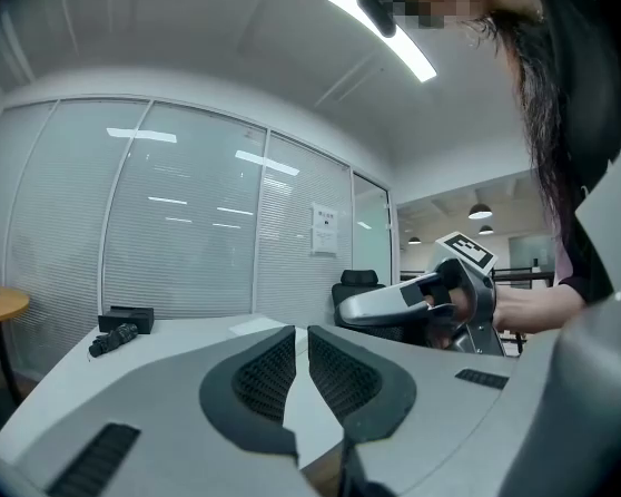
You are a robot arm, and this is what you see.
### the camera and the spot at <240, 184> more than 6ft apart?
no

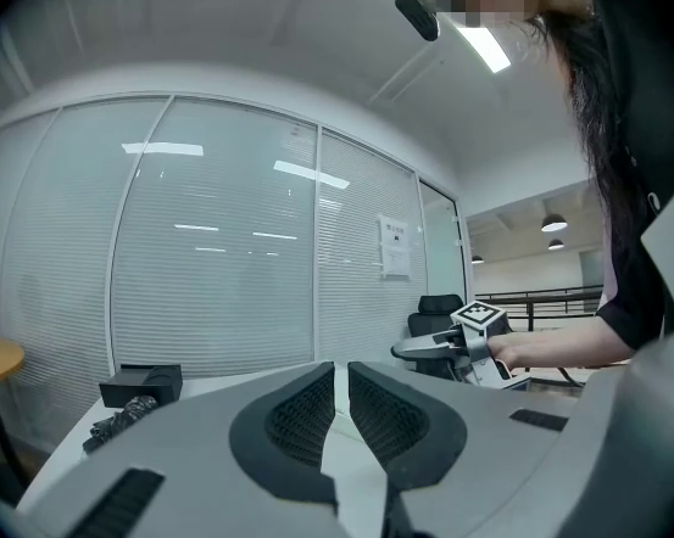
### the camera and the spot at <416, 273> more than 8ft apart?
no

